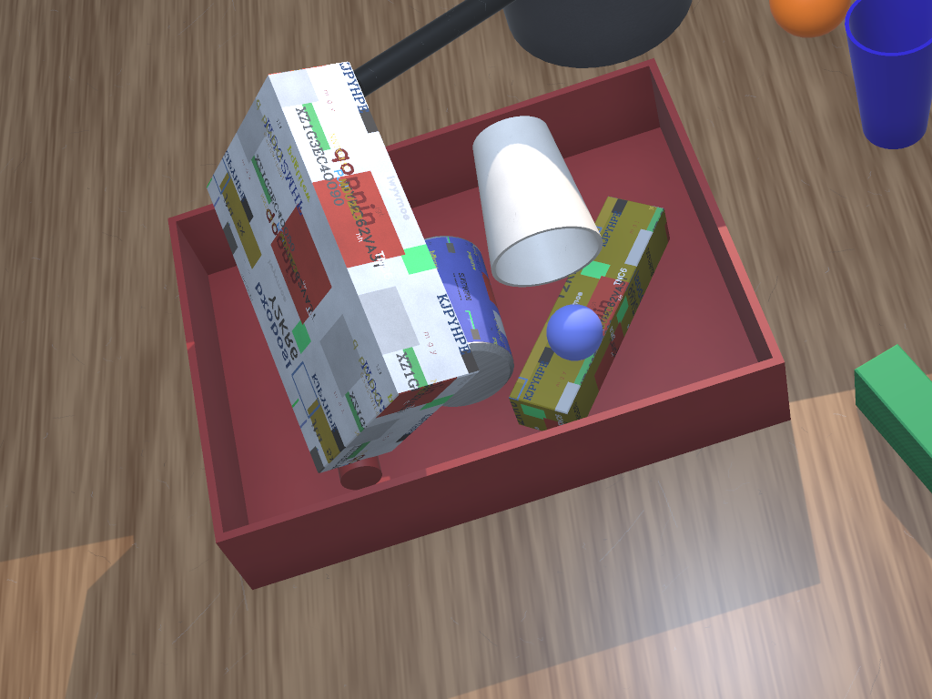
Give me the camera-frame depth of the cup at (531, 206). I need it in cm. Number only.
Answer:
111.0
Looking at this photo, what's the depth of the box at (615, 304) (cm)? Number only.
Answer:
114.6
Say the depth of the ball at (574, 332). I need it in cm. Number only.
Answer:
109.6
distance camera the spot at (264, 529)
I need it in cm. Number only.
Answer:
107.0
